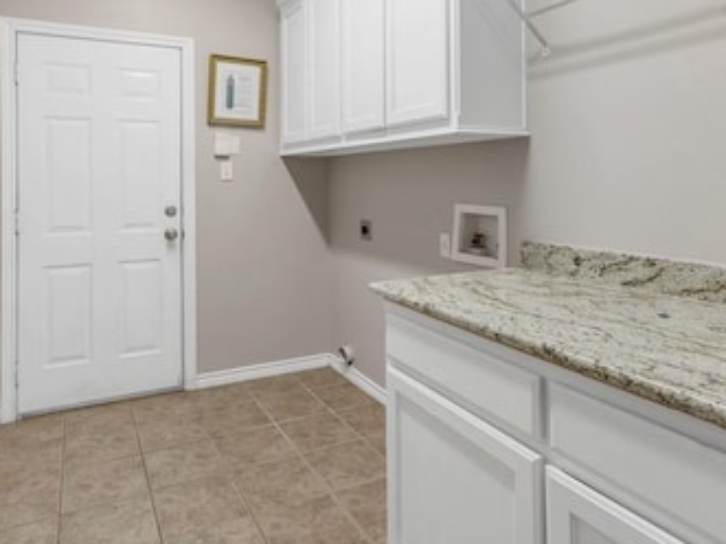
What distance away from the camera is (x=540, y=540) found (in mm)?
1187

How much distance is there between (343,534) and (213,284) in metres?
1.61

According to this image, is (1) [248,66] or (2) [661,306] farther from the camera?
(1) [248,66]

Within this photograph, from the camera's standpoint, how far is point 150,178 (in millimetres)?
2826

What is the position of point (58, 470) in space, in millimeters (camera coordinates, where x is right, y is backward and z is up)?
(-1236, -2251, -780)

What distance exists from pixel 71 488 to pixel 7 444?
0.57 metres

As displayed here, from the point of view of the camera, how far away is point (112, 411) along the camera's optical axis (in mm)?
2800

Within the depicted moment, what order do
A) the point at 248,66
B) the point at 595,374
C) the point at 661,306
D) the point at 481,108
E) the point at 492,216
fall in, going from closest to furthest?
the point at 595,374 < the point at 661,306 < the point at 481,108 < the point at 492,216 < the point at 248,66

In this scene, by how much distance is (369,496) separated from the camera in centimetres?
214

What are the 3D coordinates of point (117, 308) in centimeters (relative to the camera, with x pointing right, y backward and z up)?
(-130, -286, -17)

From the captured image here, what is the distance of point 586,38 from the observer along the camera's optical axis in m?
1.71

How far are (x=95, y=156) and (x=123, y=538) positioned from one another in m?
1.77

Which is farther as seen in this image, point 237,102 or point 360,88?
point 237,102

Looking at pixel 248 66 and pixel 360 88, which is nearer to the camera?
pixel 360 88

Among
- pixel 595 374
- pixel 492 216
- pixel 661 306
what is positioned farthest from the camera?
pixel 492 216

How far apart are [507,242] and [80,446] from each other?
6.59ft

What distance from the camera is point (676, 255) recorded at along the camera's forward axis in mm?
1582

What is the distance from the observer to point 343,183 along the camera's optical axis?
321 cm

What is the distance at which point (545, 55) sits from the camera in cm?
185

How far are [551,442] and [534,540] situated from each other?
8.1 inches

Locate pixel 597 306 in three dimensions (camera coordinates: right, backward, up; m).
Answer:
(0.56, -1.42, -0.07)

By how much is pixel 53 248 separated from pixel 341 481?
1769 mm

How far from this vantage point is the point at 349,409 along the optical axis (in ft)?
9.44
